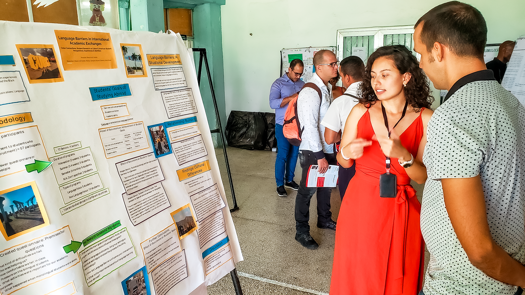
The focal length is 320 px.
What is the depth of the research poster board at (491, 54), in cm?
433.2
